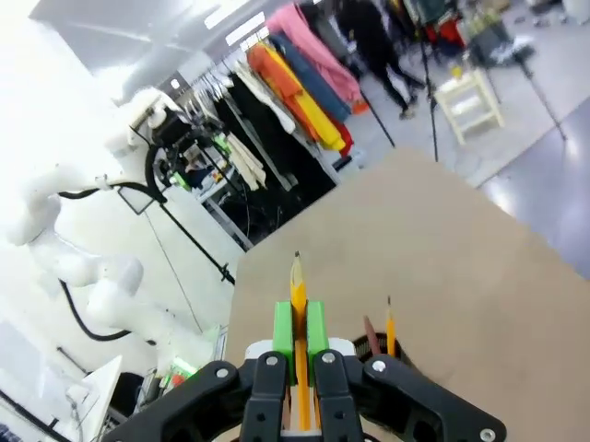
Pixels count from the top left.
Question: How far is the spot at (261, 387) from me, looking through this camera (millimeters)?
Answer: 91 mm

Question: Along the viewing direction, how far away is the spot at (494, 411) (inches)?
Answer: 10.5 in

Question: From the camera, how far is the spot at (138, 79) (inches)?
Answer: 174.1 in

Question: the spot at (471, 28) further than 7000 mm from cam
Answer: nope

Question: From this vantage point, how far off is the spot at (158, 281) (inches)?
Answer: 71.1 in

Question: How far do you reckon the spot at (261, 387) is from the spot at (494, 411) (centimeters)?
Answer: 31.4 cm

